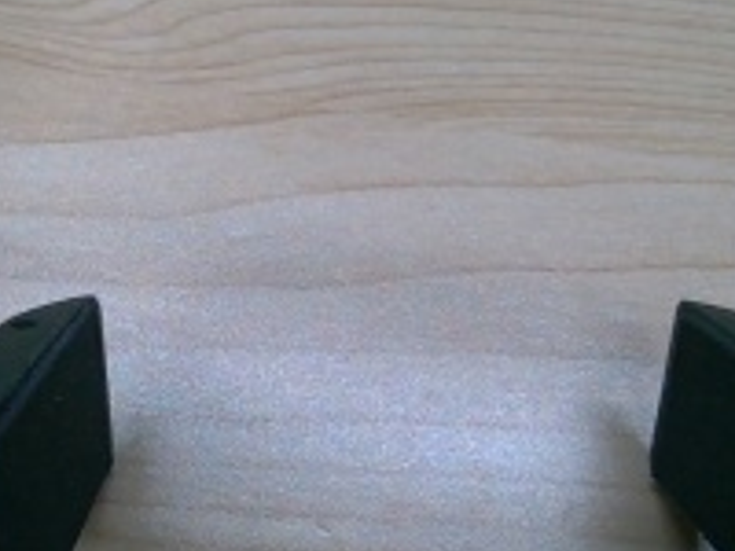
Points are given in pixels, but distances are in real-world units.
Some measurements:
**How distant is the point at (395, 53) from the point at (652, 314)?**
61 mm

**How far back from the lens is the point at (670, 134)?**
133 mm

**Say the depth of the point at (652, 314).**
116 mm

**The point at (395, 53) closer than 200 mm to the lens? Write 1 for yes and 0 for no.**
1

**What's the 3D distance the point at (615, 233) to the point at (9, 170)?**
93 mm

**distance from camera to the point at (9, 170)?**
122 mm

